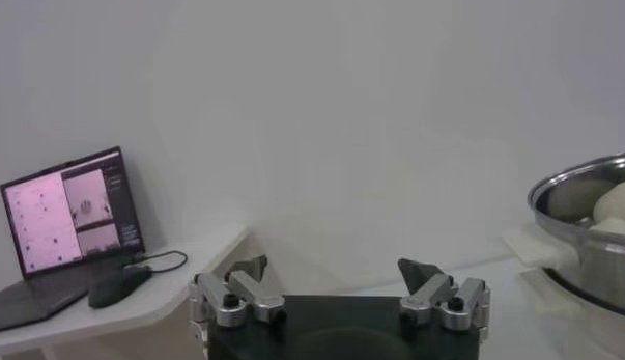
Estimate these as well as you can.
Q: Is it the laptop at (72, 212) or the spot at (513, 341) that's farther from the camera? Return JSON.
A: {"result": "laptop at (72, 212)"}
Q: What's the range from the camera to the mouse at (117, 286), in centimeters? Return JSON.
A: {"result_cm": 54.3}
Q: Give me the range from the camera to the spot at (359, 278). Answer in centimeters. Return JSON.
A: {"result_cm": 74.6}
Q: Any idea how far the spot at (138, 168) is from the laptop at (72, 212), in centimeters? Return JSON.
A: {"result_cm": 19.5}
